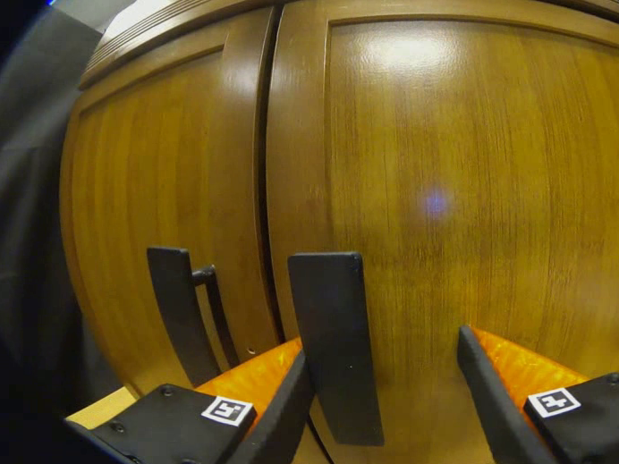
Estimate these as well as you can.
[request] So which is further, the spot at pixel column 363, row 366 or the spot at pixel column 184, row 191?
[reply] The spot at pixel column 184, row 191
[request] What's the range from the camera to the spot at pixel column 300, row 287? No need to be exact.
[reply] 5 inches
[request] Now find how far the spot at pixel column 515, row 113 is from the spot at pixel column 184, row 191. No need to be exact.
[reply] 9 inches
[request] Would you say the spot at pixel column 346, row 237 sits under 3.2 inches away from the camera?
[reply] No
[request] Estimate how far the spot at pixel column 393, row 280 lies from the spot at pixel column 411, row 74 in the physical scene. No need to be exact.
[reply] 5 inches
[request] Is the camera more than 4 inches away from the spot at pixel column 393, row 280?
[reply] Yes
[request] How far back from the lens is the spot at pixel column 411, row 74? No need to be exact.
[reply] 5 inches
